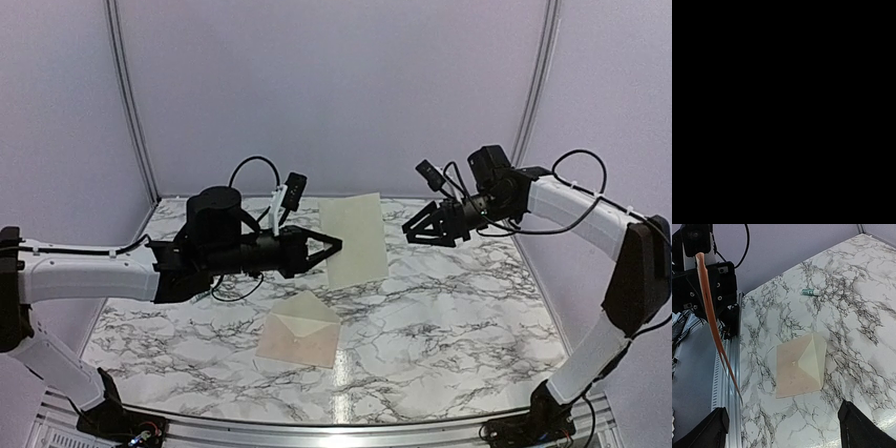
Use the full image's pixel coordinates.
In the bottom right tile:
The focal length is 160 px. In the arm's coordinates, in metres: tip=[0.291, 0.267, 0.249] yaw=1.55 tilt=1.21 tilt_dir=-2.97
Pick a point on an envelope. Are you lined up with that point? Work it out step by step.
Envelope: at (800, 365)
Spot straight below the gripper: (837, 434)
Offset right in the image ≈ -0.065 m
Offset up in the image ≈ 0.177 m
Image right, in the arm's axes = (cos(yaw), sin(yaw)) = (cos(1.55), sin(1.55)) = (0.021, 1.000)
Image up, in the arm's axes = (-sin(yaw), cos(yaw)) = (-1.000, 0.021)
Move = offset right * image right + offset up * image up = -0.065 * (0.021, 1.000) + 0.177 * (-1.000, 0.021) = (-0.178, -0.061) m
New position = tip + move = (0.291, 0.267) + (-0.178, -0.061) = (0.113, 0.206) m
Length of the move = sqrt((-0.178)^2 + (-0.061)^2) = 0.188 m
Lined up (within 0.02 m)? 0.188 >= 0.02, so no
